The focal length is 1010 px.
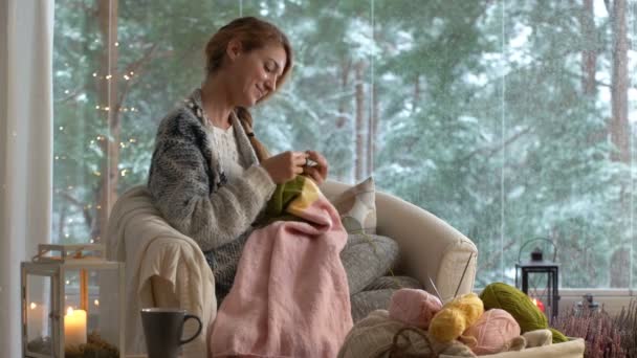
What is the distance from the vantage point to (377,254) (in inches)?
108

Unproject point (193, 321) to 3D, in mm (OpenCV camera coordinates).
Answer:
(-269, 307, 2168)

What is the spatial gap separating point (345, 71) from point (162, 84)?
31.8 inches

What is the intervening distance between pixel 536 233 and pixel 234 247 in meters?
2.43

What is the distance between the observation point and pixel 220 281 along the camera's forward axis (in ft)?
8.41

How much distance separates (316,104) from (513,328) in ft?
9.03

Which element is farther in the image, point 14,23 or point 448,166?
point 448,166

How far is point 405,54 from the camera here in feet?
14.9

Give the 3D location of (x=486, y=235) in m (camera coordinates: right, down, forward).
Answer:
(0.77, 0.26, 4.63)

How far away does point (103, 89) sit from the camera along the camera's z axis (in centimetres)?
426

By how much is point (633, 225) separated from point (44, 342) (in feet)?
11.2

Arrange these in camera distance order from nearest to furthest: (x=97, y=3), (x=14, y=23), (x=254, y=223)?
(x=254, y=223)
(x=14, y=23)
(x=97, y=3)

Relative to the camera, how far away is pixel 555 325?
11.1 feet

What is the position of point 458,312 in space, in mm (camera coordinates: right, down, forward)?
(240, 229, 1732)

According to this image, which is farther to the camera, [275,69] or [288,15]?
[288,15]

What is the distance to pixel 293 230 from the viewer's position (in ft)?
8.49

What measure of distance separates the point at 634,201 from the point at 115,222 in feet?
9.38

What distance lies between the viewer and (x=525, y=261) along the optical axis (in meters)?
4.68

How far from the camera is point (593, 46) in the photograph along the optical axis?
4.70m

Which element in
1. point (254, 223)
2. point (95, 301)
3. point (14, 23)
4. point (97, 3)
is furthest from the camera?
point (97, 3)

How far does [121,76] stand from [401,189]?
4.40ft

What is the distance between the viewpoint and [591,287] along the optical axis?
4723 millimetres

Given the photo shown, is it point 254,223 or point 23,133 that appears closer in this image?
point 254,223
